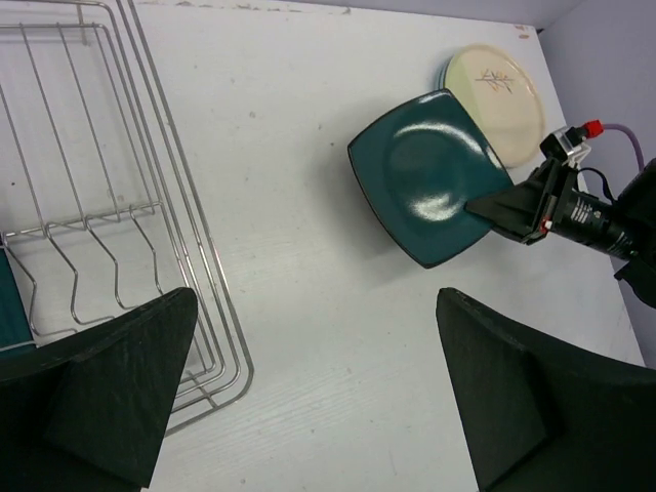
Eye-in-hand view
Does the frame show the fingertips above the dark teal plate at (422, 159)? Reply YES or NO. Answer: NO
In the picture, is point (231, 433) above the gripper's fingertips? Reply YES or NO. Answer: NO
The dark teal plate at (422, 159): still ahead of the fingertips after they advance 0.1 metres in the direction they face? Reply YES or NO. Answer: YES
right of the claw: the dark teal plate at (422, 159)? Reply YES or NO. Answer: YES
